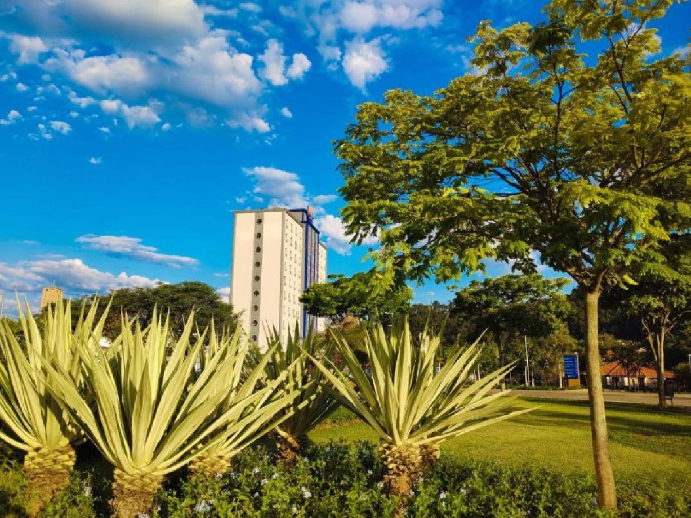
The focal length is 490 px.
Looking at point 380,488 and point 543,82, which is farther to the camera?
point 543,82

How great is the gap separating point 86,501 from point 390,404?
307 cm

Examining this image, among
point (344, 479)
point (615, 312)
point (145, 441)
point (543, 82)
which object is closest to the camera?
point (145, 441)

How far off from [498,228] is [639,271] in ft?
5.36

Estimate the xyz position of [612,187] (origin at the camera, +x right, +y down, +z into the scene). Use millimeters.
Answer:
(3399, -907, 6244)

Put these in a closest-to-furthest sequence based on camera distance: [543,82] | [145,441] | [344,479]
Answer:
[145,441] → [344,479] → [543,82]

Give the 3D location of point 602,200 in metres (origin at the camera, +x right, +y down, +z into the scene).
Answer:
(2.49, -0.57, 4.76)

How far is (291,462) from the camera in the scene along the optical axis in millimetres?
6017

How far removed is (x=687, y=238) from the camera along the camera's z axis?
20.9ft

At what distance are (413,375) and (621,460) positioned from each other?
24.9ft

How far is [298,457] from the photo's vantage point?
5.56 meters

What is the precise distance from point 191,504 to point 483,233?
4.39 metres

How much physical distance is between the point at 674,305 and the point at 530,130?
1858cm

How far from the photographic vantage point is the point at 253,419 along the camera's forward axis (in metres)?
5.08

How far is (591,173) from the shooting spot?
22.1 feet

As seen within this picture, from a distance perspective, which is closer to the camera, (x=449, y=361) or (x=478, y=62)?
(x=449, y=361)

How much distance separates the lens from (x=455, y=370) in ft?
18.7

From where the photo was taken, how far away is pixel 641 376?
47.0 m

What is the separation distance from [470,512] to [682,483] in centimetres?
570

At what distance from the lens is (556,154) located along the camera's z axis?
6.33 meters

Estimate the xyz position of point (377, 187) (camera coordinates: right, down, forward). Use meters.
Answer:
(0.46, -1.01, 6.96)

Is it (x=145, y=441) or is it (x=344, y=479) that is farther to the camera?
(x=344, y=479)

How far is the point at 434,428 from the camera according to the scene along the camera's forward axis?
4.99m
